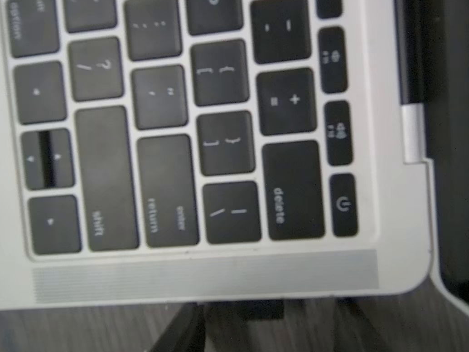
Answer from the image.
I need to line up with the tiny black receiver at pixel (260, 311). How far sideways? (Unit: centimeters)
0.5 centimeters left, more or less.

